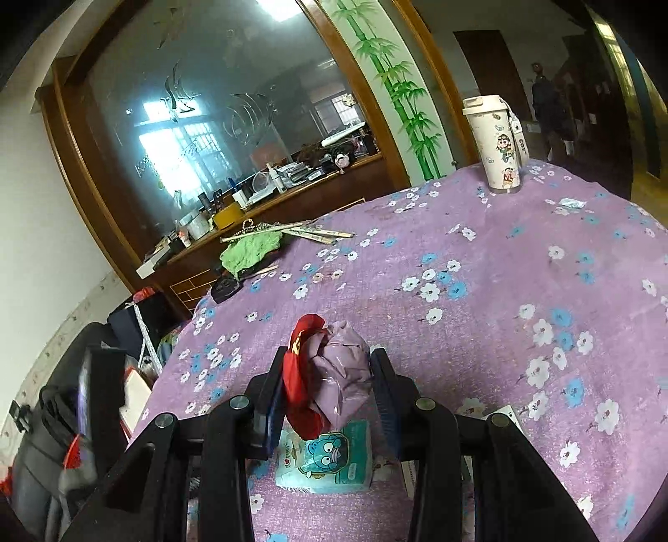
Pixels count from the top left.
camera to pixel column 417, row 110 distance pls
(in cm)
67.8
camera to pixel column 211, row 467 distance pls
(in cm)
4.6
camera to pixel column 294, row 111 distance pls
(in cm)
72.8
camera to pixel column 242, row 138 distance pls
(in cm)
79.5
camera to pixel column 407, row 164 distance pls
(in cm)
80.2
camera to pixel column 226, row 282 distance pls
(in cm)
52.4
